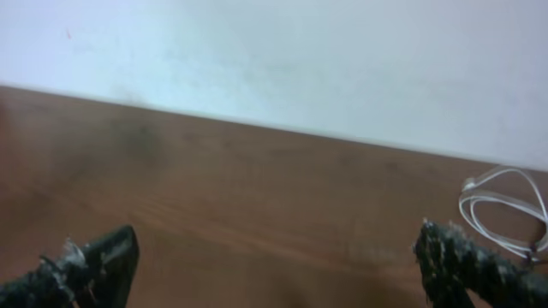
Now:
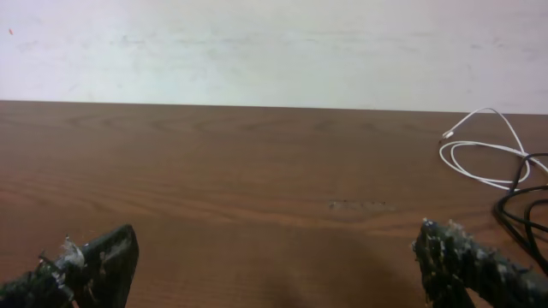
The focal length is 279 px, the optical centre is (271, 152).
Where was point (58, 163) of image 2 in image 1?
[99, 166]
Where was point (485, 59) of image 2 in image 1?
[519, 116]
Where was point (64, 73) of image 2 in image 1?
[110, 75]
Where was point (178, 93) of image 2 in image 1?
[212, 108]
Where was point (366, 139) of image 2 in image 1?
[388, 181]
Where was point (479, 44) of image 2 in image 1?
[514, 101]
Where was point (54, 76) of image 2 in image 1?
[101, 77]
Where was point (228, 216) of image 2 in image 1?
[250, 244]
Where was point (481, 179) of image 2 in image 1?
[499, 242]
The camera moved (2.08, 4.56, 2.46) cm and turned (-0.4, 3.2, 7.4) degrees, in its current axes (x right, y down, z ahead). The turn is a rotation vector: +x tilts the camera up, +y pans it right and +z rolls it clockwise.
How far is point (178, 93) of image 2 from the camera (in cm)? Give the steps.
Same point in image 1: (212, 108)
Lens distortion: small
With the camera's turn undone = (212, 108) rotated by (0.4, -3.2, -7.4) degrees = (190, 114)
Shift in y = 114 - 93 = 21 px
Pixels from centre = 114 - 152 = -38 px
Depth = (focal length * move down - pixels from centre * move ahead) / shift = (279 * 4.56 - (-38) * 2.46) / 21 = (1272.24 - (-93.48)) / 21 = 1365.72 / 21 = 65.0 cm
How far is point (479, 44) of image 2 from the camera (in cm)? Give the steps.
Same point in image 1: (514, 101)
Lens distortion: small
With the camera's turn undone = (514, 101) rotated by (0.4, -3.2, -7.4) degrees = (480, 73)
Shift in y = 73 - 44 = 29 px
Pixels from centre = 73 - 152 = -79 px
Depth = (focal length * move down - pixels from centre * move ahead) / shift = (279 * 4.56 - (-79) * 2.46) / 29 = (1272.24 - (-194.34)) / 29 = 1466.58 / 29 = 50.6 cm
